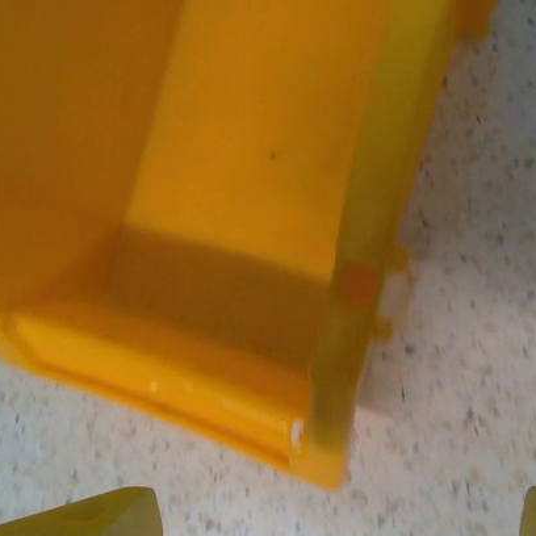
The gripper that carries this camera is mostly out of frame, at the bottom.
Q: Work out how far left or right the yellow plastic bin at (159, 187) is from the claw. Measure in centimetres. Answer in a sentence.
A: The left-right offset of the yellow plastic bin at (159, 187) with respect to the end effector is 6 centimetres left.
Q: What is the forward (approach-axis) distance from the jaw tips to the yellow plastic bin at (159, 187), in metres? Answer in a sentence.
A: Along the tool axis, the yellow plastic bin at (159, 187) sits beyond the tool tip by 0.12 metres.
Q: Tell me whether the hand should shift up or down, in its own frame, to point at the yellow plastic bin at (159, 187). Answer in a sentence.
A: In the gripper's frame, the vertical direction toward the yellow plastic bin at (159, 187) is up.
